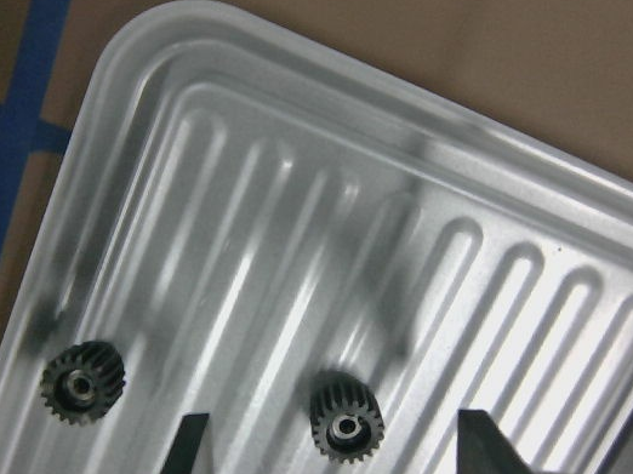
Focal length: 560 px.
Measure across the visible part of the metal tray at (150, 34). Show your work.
True size ≈ 19.0 cm
Opposite edges: (34, 247), (613, 442)
Size in pixels = sqrt((613 - 34)^2 + (442 - 247)^2) = 611 px
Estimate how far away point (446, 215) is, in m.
0.17
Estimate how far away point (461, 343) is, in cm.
17.3
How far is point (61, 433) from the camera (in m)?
0.18
